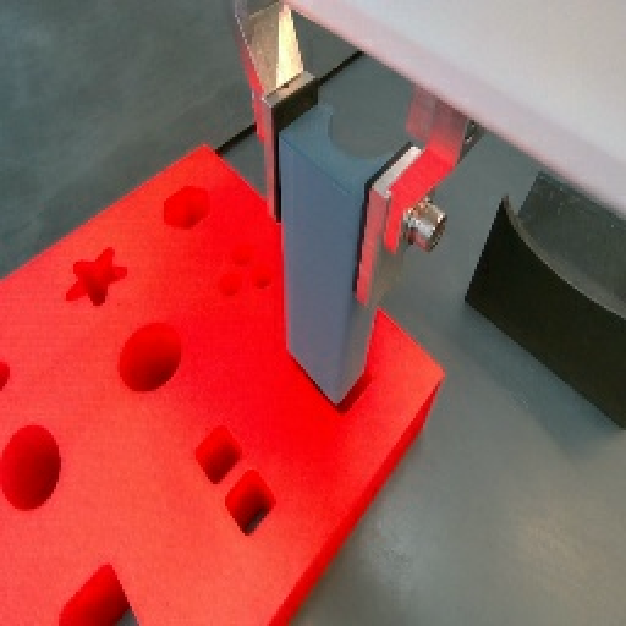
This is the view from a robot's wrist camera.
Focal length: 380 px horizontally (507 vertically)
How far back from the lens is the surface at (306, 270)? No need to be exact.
I'd estimate 151 mm.
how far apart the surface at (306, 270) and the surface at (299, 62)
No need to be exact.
It comes to 55 mm.
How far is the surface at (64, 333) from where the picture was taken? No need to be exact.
Somewhere near 225 mm.
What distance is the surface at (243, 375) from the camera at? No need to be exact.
About 211 mm.
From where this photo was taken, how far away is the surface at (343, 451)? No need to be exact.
The surface at (343, 451) sits about 191 mm away.
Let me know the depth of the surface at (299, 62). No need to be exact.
It's about 129 mm away.
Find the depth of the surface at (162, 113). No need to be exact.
About 350 mm.
